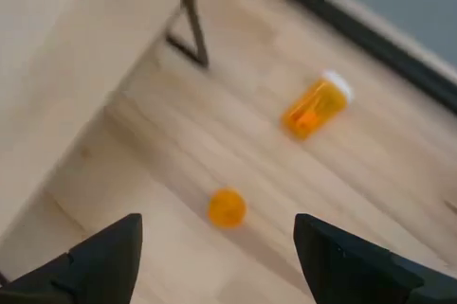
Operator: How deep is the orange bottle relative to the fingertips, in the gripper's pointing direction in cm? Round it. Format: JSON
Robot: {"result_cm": 18}
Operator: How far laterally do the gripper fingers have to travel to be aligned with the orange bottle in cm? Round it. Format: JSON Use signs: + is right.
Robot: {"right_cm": 2}
